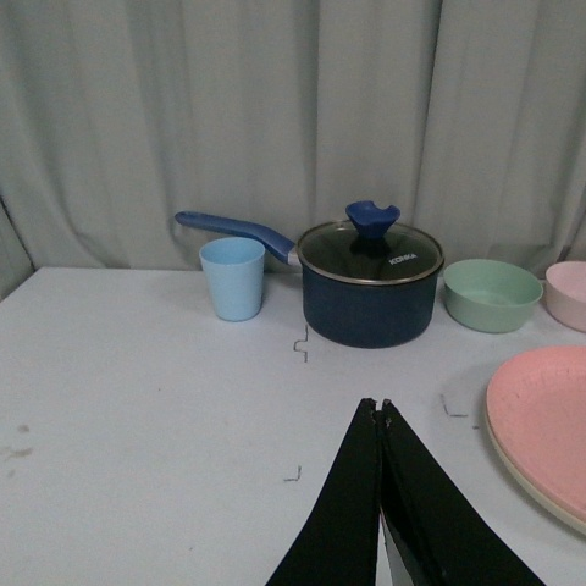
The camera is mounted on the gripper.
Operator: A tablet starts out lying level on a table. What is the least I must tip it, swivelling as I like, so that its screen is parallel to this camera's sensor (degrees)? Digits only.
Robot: 59
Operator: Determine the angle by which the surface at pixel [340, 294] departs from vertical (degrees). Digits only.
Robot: 7
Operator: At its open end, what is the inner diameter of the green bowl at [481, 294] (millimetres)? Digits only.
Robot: 113
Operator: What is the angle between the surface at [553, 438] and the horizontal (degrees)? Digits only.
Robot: 2
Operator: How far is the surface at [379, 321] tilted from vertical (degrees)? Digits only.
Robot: 6
